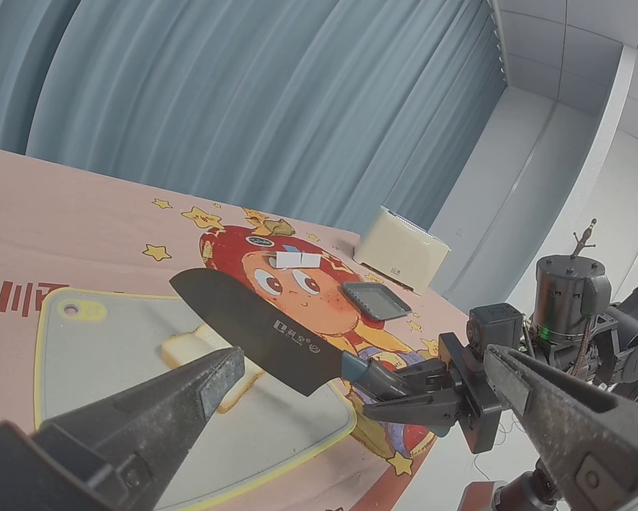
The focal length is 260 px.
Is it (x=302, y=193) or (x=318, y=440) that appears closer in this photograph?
(x=318, y=440)

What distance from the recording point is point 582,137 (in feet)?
5.464

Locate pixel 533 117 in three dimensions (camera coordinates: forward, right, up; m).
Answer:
(1.990, 2.325, 1.480)

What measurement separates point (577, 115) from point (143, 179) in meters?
3.691

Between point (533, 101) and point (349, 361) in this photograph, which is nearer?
point (349, 361)

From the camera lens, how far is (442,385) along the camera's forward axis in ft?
0.633

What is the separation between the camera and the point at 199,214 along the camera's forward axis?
0.478 metres

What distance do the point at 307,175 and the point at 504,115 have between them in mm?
2551

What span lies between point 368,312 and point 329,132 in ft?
3.623

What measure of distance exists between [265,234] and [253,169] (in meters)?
0.704

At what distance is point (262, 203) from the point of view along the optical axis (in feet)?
4.234

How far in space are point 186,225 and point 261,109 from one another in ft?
2.592

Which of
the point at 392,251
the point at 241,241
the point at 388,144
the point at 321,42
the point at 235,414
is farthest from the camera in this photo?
the point at 388,144

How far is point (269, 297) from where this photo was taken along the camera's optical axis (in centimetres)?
37.1

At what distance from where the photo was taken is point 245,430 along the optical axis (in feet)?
0.606

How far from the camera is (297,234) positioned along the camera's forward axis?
66.6cm

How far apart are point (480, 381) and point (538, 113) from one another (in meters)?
3.308

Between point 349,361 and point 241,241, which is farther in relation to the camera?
point 241,241

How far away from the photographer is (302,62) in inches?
36.28

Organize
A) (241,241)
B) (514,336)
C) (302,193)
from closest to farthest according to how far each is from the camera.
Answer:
(514,336) → (241,241) → (302,193)

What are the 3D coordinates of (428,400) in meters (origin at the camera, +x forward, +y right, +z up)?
(0.171, 0.078, -0.111)

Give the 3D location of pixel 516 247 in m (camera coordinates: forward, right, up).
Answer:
(2.195, 2.004, 0.038)

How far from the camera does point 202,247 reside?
1.280ft
